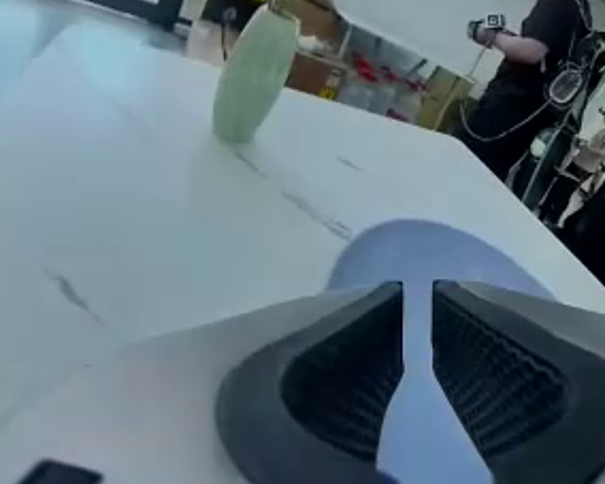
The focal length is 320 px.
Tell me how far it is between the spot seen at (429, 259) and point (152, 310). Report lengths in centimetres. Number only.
21.9
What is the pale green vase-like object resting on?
The pale green vase-like object is standing on the white table.
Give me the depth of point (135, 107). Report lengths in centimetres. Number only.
28.3
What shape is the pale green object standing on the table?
Tall and rounded, like a vase
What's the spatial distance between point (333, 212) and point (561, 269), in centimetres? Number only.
35.5
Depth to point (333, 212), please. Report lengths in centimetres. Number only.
30.1
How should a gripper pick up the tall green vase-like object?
Grip it gently around its middle and keep it upright
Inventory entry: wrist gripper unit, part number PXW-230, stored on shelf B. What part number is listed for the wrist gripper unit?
PXW-230
